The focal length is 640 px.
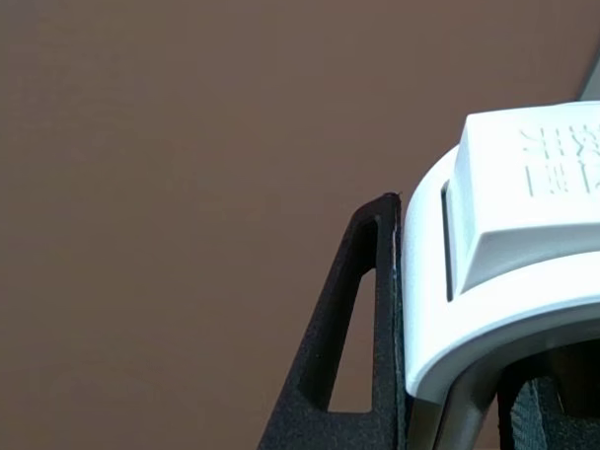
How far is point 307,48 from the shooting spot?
436 mm

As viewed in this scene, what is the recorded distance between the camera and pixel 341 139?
459 mm

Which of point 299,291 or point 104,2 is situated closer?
point 104,2

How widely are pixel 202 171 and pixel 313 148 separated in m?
0.077

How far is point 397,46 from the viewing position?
0.444m

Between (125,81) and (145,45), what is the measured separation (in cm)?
2.6

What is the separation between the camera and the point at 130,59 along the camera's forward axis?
1.389 feet

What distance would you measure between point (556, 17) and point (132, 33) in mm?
291

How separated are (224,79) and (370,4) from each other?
109mm

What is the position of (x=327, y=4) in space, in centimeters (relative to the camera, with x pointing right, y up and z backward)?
(1.9, 14.4, -42.8)

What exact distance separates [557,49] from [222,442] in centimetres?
40.3

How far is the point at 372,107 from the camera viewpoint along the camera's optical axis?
1.492 feet

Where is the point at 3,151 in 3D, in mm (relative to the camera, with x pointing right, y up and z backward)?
(-182, 45, -431)

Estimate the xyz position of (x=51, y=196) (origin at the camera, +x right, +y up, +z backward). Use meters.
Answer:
(-0.159, 0.018, -0.445)

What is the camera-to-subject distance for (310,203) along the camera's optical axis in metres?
0.471

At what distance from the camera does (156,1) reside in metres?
0.415

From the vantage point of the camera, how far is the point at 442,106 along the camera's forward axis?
461 mm

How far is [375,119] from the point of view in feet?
1.502

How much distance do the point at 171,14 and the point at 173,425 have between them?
1.003ft
